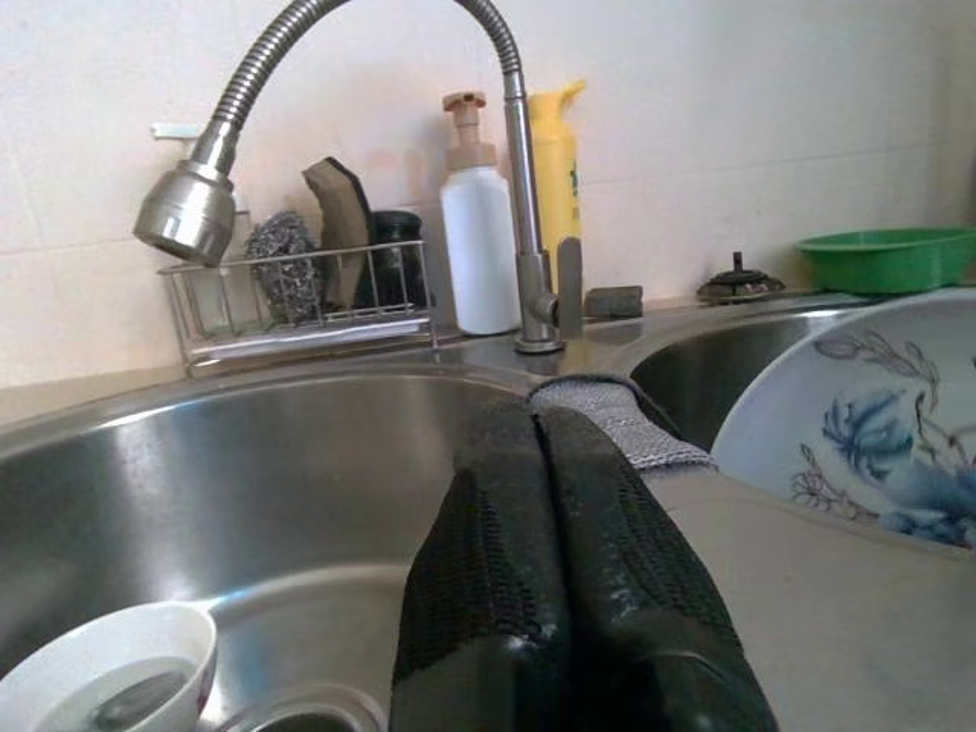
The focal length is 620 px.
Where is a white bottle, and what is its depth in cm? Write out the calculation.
Location: (476, 202)
Edge pixels: (462, 94), (492, 333)
Size in pixels = √((492 − 462)² + (333 − 94)²) = 241 px
Real size ≈ 19.0 cm
Distance = focal length × real size / size in pixels = 620 × 19.0 / 241 = 48.9 cm
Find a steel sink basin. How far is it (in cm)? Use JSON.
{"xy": [272, 499], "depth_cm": 46.7}
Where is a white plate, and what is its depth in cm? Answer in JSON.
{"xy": [856, 427], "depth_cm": 29.9}
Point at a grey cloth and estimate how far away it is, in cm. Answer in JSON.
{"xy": [615, 404], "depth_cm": 31.9}
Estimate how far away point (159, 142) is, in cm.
50.5
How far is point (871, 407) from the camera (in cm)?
29.5
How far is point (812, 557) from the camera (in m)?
0.172
